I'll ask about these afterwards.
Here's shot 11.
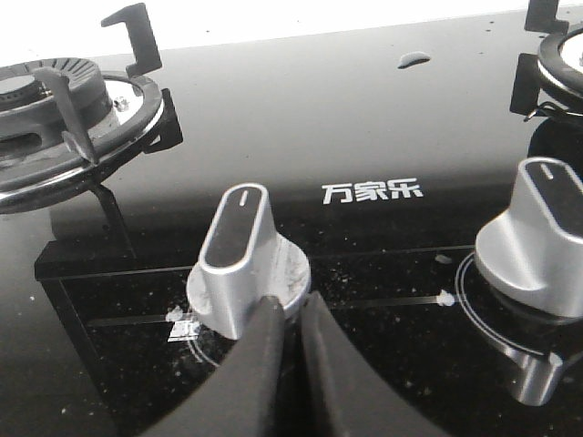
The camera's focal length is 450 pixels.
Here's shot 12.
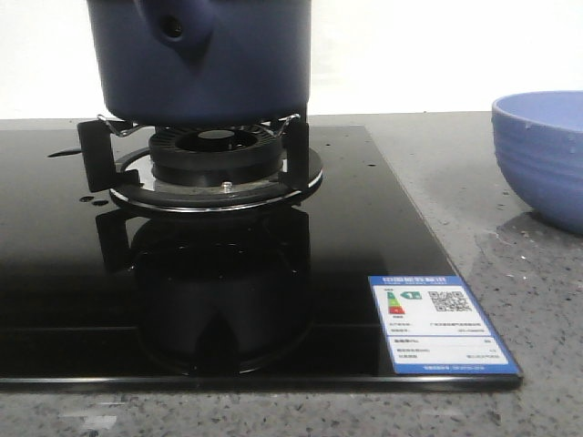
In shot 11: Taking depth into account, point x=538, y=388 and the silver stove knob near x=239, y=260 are 9 centimeters apart.
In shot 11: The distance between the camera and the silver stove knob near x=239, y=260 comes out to 13 centimeters.
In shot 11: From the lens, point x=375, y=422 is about 6 centimeters away.
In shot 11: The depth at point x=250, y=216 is 14 centimeters.
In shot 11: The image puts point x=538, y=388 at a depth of 13 centimeters.
